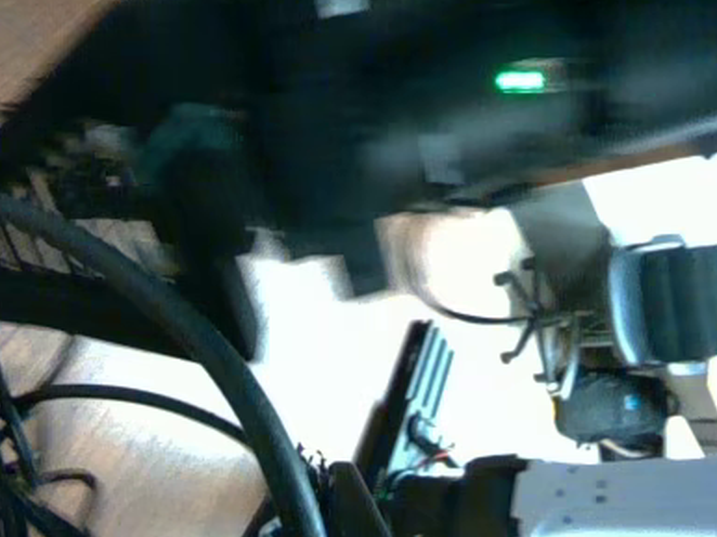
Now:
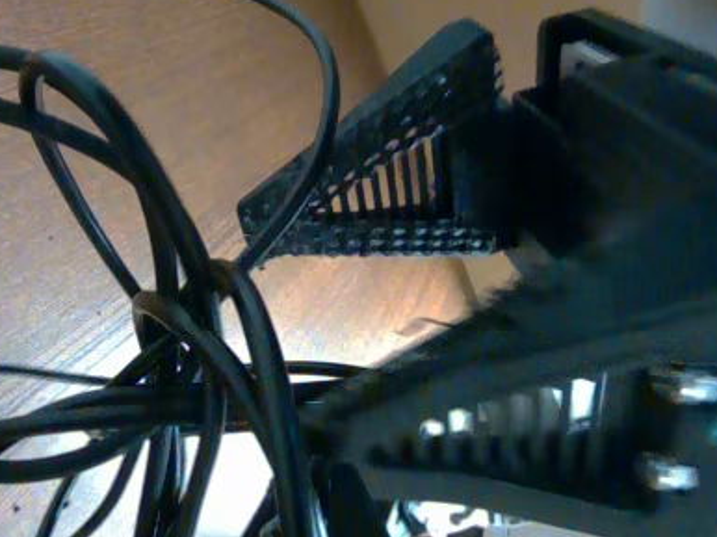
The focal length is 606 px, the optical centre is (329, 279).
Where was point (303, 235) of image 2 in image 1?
moved
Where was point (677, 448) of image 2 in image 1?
moved
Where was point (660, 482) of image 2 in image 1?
moved
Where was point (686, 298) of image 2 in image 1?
moved
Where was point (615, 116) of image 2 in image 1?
moved
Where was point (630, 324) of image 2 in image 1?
moved
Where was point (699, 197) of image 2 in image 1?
moved
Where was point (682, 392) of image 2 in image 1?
moved
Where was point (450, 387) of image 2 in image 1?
moved
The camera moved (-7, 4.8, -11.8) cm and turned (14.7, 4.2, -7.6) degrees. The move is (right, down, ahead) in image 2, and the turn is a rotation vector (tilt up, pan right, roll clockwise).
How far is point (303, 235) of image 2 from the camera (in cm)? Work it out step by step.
Match in image 1: it moved, so can't triangulate
Depth ~ 16.1 cm
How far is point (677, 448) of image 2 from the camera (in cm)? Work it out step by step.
Match in image 1: it moved, so can't triangulate
Depth ~ 9.6 cm
